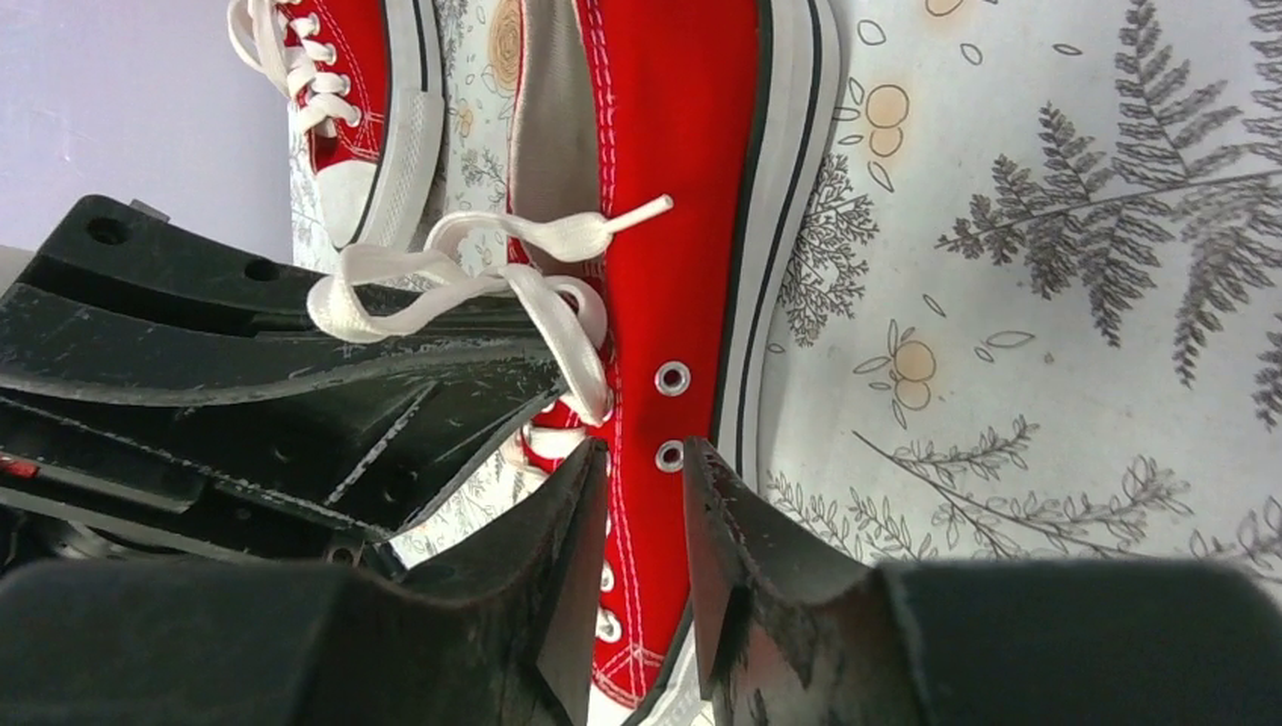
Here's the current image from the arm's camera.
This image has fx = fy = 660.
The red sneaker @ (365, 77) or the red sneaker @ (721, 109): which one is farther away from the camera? the red sneaker @ (365, 77)
